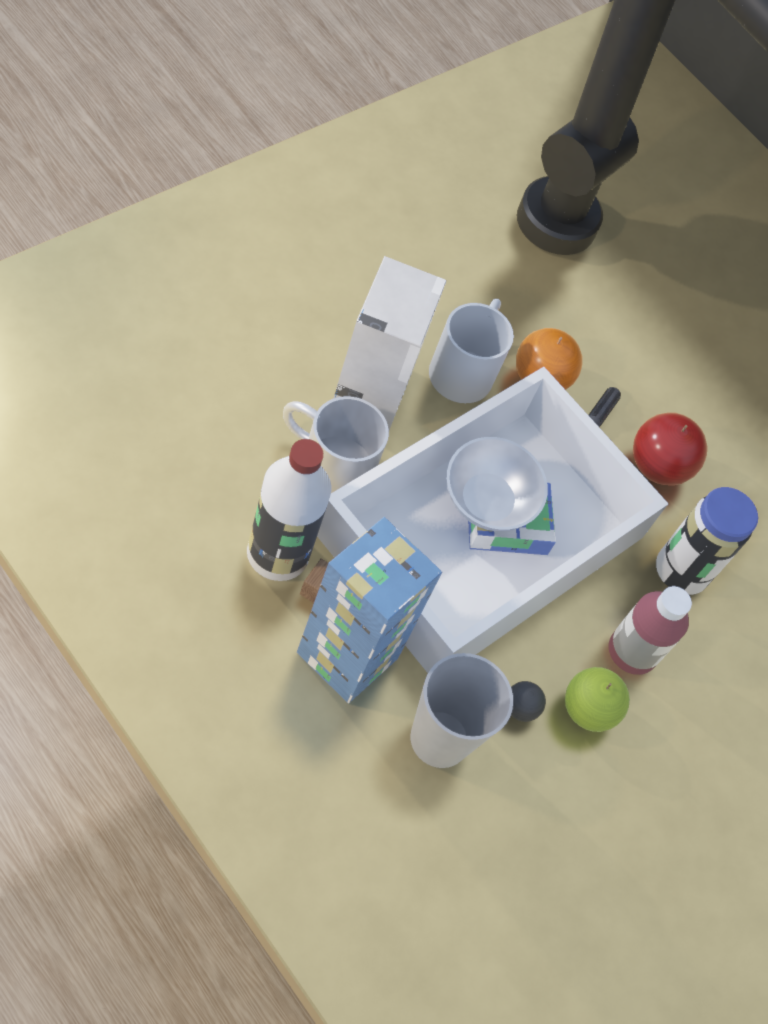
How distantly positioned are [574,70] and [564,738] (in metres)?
0.937

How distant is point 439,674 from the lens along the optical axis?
1.318 metres

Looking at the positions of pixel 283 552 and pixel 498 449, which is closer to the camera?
pixel 283 552

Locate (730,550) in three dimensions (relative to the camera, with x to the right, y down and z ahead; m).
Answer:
(0.347, 0.039, 1.426)

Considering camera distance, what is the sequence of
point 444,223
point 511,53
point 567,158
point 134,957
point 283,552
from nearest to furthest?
1. point 283,552
2. point 567,158
3. point 444,223
4. point 511,53
5. point 134,957

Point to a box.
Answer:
(367,608)

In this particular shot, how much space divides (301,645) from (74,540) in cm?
24.9

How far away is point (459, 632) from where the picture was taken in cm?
144.0

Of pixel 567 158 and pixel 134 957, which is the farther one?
pixel 134 957

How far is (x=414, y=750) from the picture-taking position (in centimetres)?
137.0

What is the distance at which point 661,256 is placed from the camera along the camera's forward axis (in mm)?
1749

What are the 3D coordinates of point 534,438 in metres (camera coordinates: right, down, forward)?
(0.166, -0.081, 1.575)

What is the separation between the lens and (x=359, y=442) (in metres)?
1.521

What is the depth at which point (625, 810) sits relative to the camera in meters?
1.385

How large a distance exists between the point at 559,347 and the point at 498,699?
0.438 m

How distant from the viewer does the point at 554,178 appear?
1.635 meters

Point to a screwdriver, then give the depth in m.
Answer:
(605, 405), 1.598 m

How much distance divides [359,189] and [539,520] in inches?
19.28

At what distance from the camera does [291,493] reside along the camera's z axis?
1.301m
